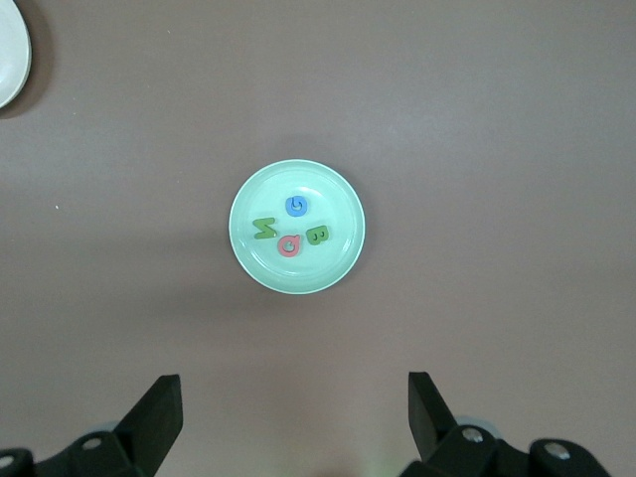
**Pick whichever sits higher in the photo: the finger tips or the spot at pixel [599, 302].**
The spot at pixel [599, 302]

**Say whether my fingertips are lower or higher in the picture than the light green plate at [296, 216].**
Lower

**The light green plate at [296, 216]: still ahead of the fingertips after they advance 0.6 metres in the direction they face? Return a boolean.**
False

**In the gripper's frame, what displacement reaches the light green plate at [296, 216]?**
0.021 metres to the left, 0.047 metres up and 0.426 metres forward

